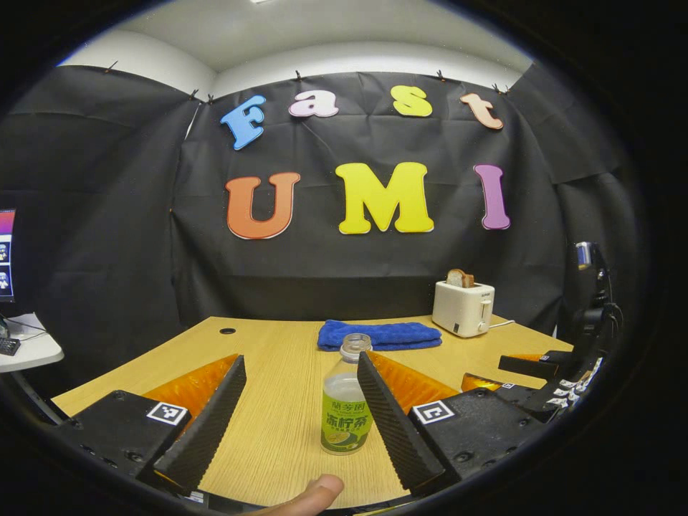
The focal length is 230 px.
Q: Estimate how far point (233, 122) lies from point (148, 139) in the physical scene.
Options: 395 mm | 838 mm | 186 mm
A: 395 mm
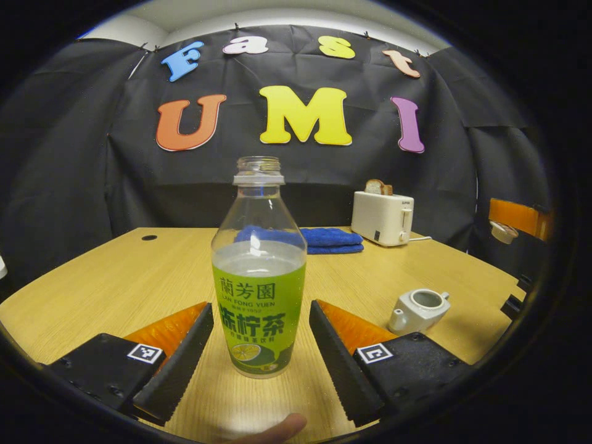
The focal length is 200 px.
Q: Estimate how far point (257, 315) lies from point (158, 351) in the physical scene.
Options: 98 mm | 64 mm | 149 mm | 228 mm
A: 64 mm
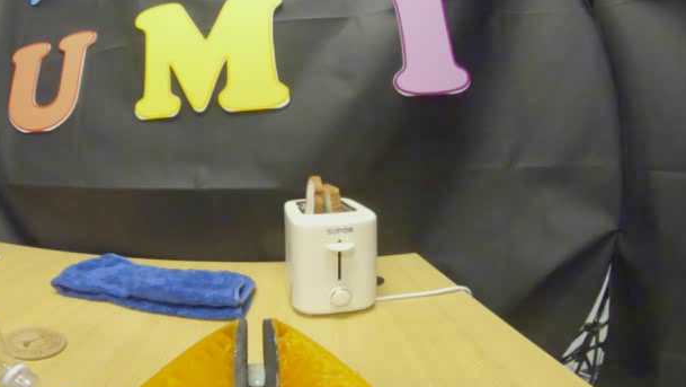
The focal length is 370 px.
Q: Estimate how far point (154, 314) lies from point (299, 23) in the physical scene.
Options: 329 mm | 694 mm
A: 694 mm
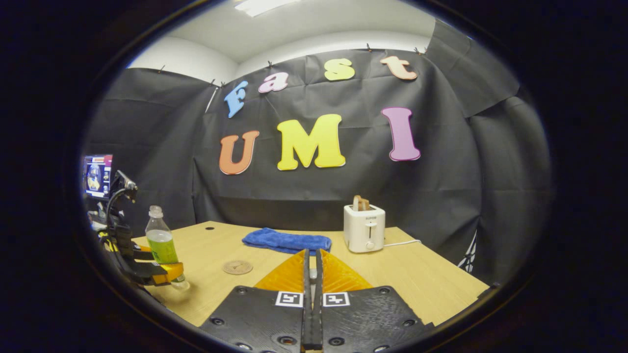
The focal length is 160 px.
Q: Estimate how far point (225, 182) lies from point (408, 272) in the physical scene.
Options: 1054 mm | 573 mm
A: 1054 mm
